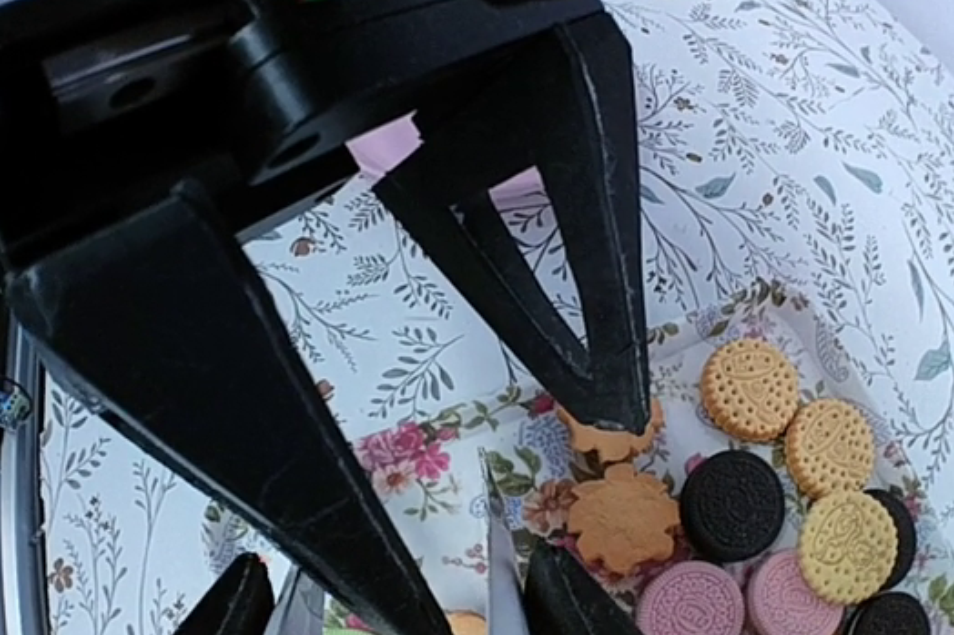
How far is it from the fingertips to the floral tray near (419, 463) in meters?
0.157 meters
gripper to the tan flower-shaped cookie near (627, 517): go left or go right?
right
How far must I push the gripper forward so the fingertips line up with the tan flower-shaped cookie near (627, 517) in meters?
0.086 meters
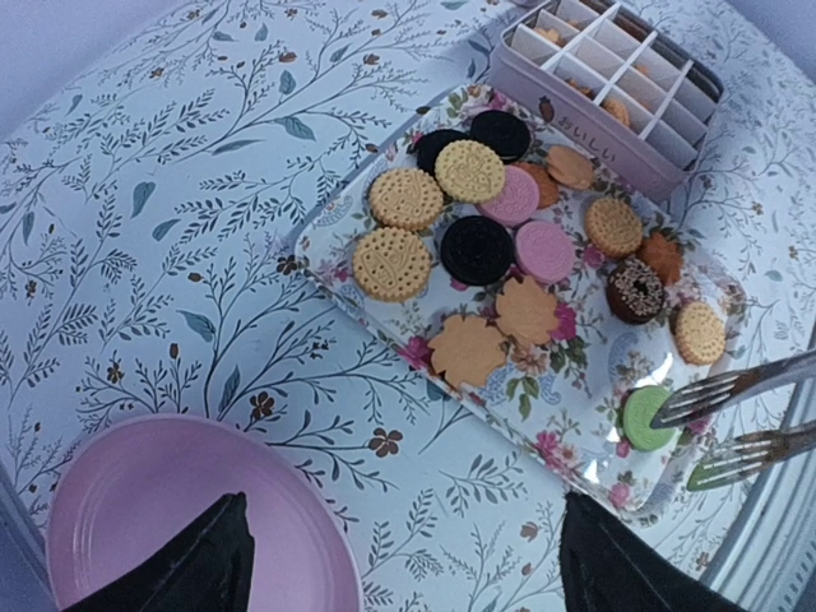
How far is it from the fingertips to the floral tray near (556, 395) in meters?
0.188 meters
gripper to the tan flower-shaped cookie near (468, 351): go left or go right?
right
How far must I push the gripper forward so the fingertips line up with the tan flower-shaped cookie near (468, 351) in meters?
0.148 meters
